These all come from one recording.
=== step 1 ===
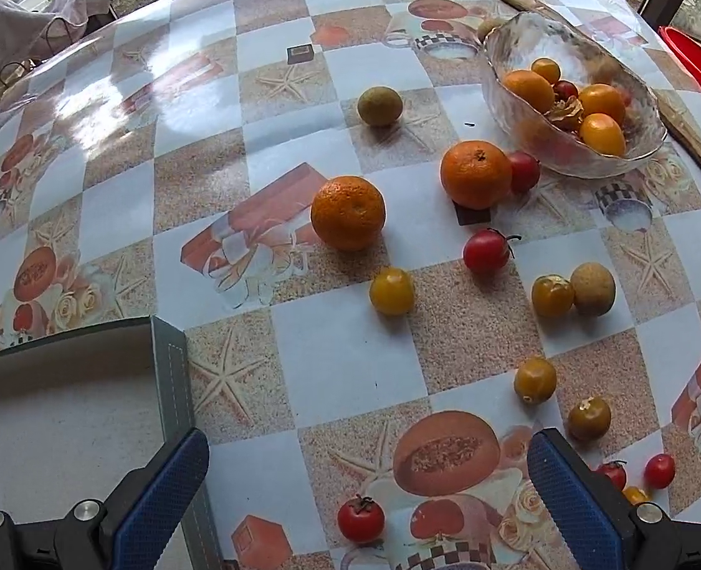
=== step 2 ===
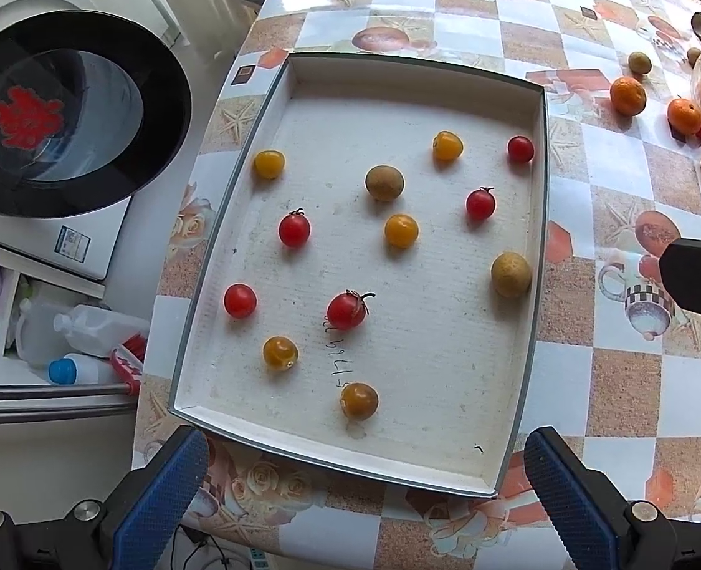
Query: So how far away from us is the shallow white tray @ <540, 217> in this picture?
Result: Roughly 21.9 centimeters
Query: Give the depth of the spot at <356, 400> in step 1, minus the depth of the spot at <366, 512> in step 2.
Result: -3.6 centimeters
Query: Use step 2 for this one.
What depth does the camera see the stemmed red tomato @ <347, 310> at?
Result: Roughly 22.7 centimeters
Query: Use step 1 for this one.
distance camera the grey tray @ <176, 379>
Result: Roughly 16.7 centimeters
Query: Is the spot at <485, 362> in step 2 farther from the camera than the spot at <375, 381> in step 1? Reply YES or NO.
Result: YES
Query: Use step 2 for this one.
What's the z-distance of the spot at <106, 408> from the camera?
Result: Roughly 49.6 centimeters
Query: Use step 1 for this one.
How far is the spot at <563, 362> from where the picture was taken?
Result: Roughly 17.4 centimeters
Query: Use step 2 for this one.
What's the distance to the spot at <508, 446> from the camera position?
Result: Roughly 18.7 centimeters
